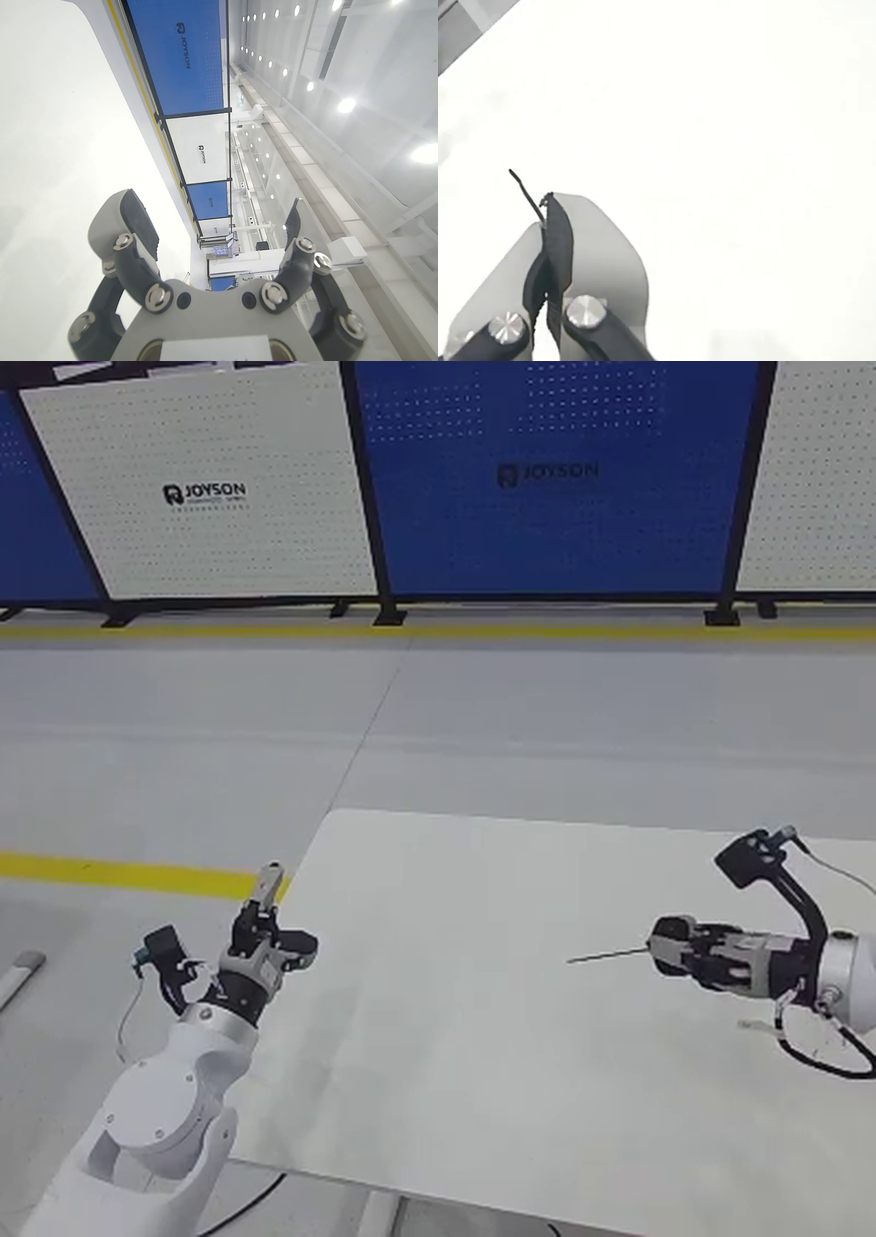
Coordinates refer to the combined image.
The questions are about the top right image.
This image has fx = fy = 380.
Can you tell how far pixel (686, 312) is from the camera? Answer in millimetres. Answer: 295 millimetres
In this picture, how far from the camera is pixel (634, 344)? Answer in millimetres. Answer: 77 millimetres
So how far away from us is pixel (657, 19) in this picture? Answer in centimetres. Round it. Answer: 45 centimetres
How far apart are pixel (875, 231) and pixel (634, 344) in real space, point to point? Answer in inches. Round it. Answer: 10 inches
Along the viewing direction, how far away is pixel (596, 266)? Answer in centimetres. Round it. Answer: 9 centimetres
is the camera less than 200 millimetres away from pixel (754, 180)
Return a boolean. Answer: false
